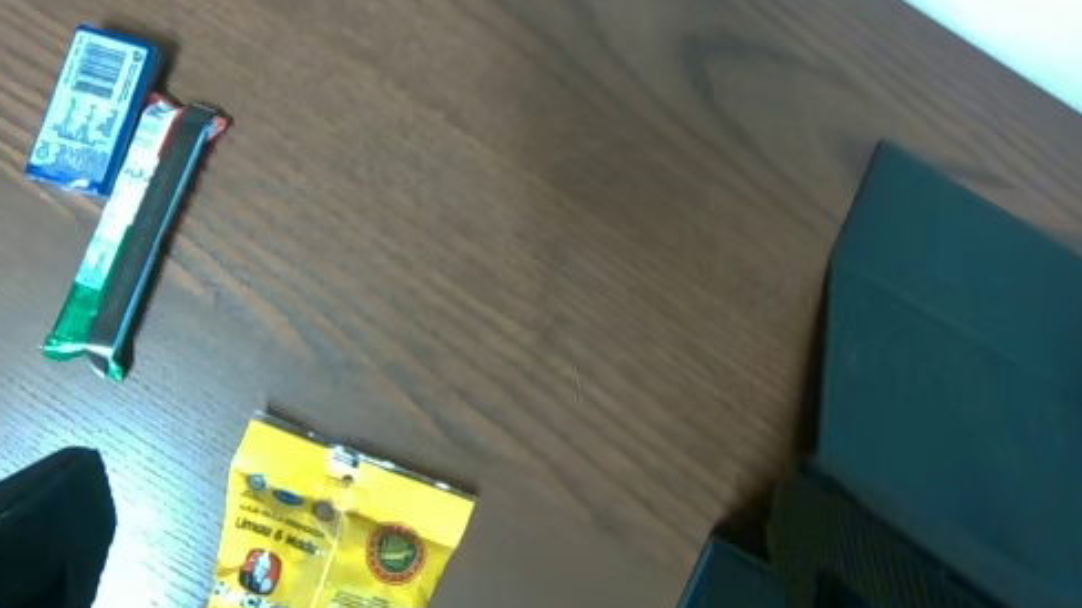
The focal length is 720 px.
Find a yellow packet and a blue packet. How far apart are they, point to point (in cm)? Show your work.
Yellow packet: pixel (344, 529), depth ≈ 33.1 cm
Blue packet: pixel (111, 63), depth ≈ 34.2 cm
Offset in the image plane ≈ 24.5 cm
Depth offset = 34.2 − 33.1 = 1.1 cm
Distance = √(offset in the image plane² + depth offset²) = √(24.5² + 1.1²) = 24.5 cm
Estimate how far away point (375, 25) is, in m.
0.384
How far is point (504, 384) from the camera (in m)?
0.369
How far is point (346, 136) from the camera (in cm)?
37.5
